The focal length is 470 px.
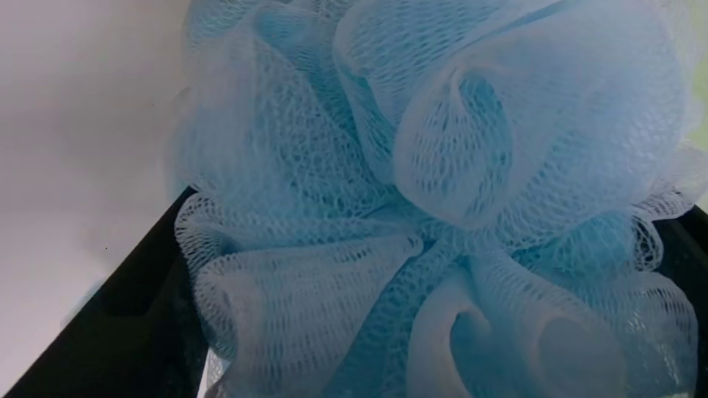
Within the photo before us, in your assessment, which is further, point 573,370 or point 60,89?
point 60,89

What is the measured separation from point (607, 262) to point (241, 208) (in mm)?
65

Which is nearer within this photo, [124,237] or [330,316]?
[330,316]

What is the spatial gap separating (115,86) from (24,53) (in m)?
0.035

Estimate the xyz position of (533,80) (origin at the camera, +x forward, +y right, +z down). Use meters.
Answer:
(0.073, 0.029, -0.019)

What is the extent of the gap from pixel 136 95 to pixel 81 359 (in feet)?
0.423

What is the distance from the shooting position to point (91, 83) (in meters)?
0.177

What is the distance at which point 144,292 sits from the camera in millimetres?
82

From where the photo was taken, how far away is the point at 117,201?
18.7cm

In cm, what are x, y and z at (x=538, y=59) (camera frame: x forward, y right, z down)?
(7.3, 3.0, -2.2)

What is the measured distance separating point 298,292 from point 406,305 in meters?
0.018

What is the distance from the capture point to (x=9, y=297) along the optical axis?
0.659 feet

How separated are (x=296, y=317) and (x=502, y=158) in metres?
0.042

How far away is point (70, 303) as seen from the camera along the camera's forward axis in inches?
7.82

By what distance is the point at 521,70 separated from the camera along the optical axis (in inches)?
2.87

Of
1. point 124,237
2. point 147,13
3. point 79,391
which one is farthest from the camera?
point 124,237

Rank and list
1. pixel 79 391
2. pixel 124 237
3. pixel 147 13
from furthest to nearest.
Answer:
pixel 124 237 → pixel 147 13 → pixel 79 391

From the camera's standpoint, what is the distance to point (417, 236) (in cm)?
8.2

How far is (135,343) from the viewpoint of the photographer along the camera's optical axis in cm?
7.2

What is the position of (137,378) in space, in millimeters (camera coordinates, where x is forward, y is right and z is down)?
(69, -30, 25)

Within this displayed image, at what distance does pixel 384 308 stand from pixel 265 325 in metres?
0.020

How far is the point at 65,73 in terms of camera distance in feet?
0.582

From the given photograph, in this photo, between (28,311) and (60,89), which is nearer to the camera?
(60,89)
